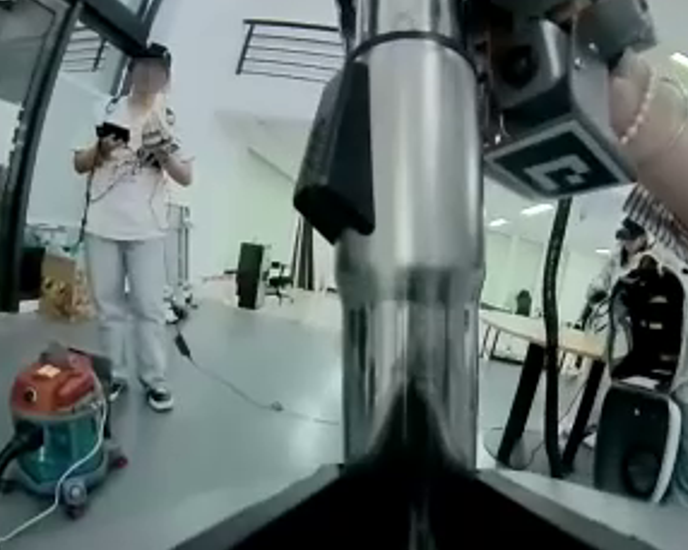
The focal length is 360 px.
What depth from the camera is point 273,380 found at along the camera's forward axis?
246.5cm

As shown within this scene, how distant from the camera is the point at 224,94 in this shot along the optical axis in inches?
176.41

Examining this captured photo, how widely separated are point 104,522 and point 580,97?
1.46 meters

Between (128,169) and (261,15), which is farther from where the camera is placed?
(261,15)

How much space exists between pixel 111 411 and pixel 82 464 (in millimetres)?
662

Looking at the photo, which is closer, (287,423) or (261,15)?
(287,423)

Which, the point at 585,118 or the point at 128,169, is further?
the point at 128,169

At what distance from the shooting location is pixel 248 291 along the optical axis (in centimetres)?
568.7

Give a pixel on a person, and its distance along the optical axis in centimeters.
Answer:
(133, 248), 168.8 centimeters

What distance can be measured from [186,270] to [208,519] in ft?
11.81

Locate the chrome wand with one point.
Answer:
(412, 238)

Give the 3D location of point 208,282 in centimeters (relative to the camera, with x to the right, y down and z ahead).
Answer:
(-198.1, 9.4, 525.1)

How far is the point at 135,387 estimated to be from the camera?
6.265 ft

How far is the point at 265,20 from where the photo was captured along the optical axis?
434.8cm

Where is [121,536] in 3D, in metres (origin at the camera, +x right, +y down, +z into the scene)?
(-0.715, 0.782, 0.900)

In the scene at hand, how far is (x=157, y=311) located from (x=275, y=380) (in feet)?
3.25

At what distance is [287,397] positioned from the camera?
2.23 m

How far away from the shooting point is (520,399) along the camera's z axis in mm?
1721

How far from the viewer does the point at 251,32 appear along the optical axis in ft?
14.49
